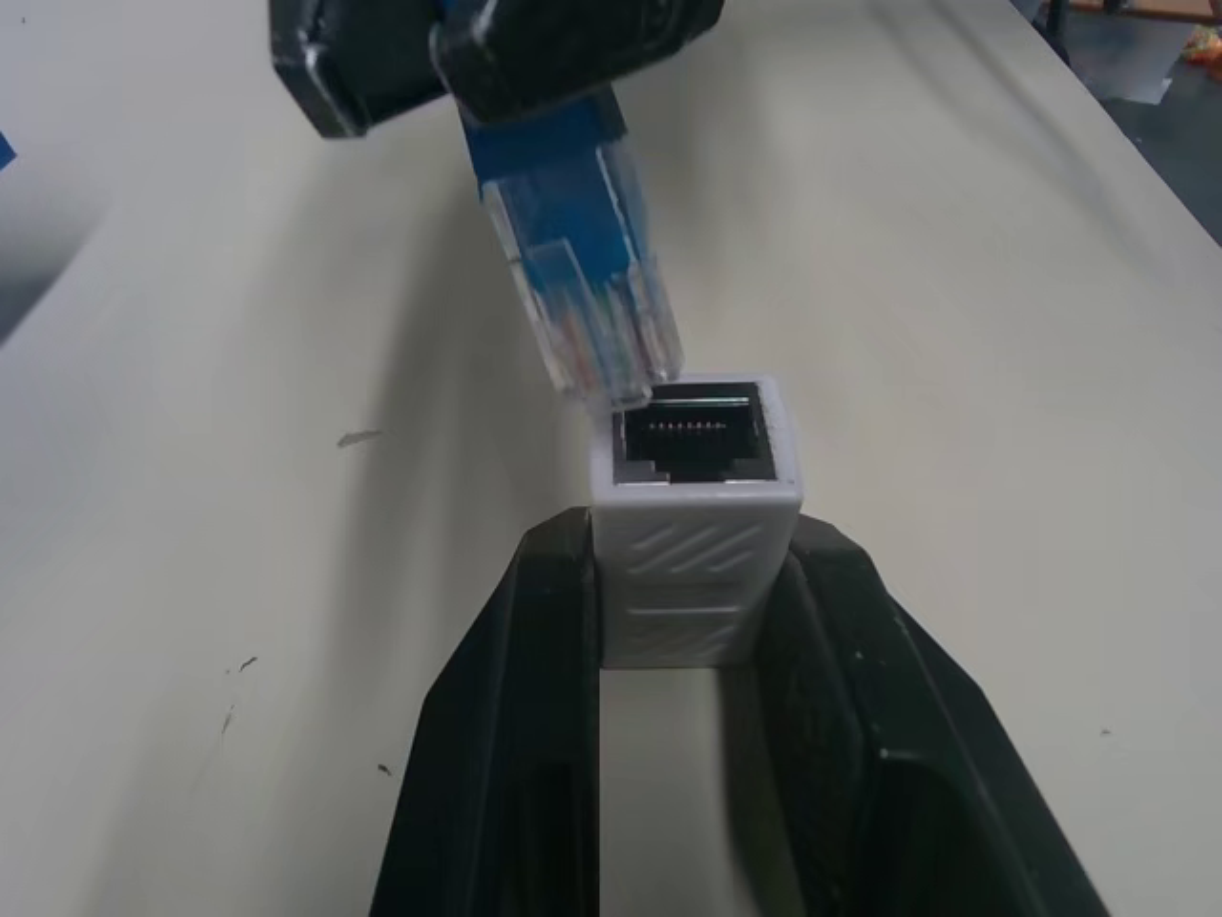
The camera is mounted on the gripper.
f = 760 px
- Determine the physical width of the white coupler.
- 0.8 inches
